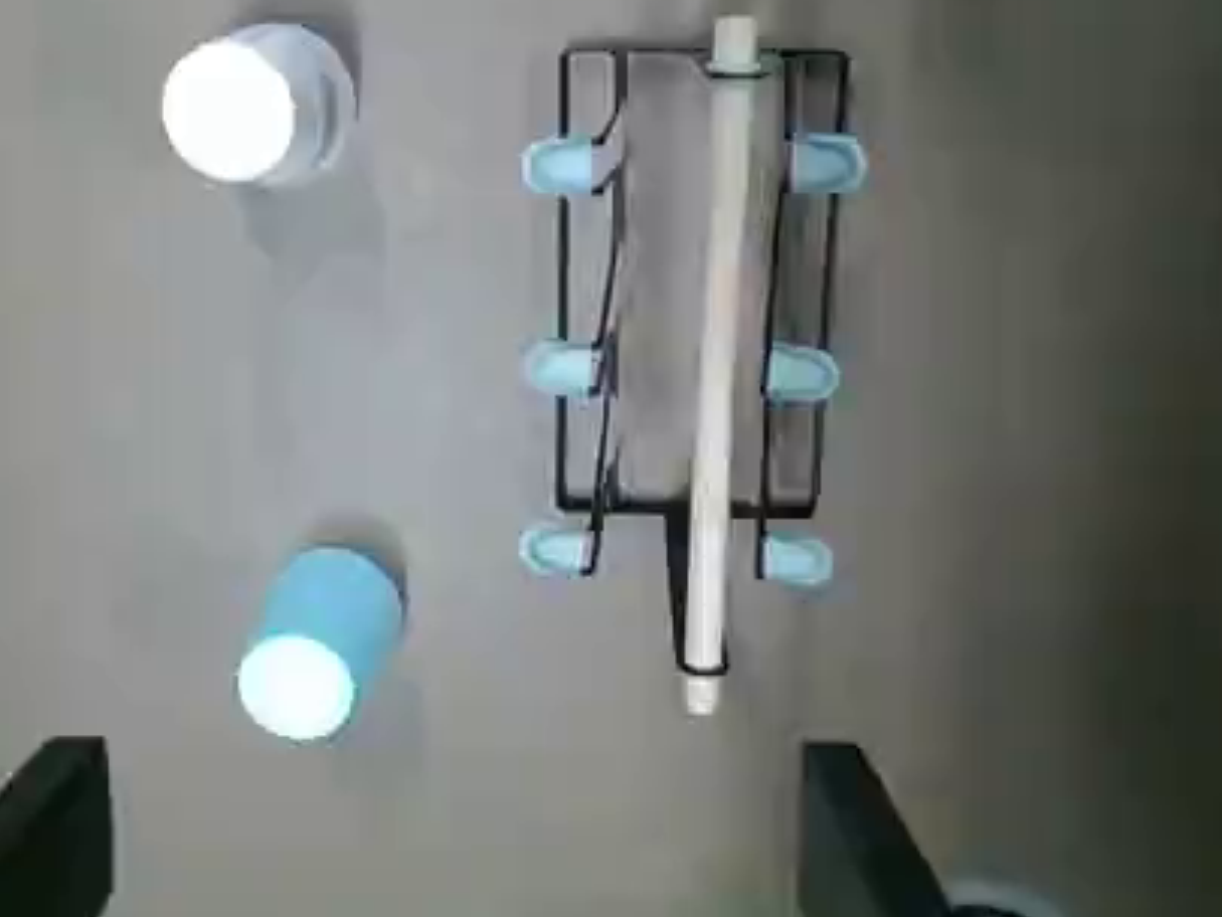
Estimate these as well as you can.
- What gripper opening do I need for the light blue cup @ (333, 610)?
- 6 centimeters.
- Roughly how long would you say the light blue cup @ (333, 610) is?
- 10 centimeters.
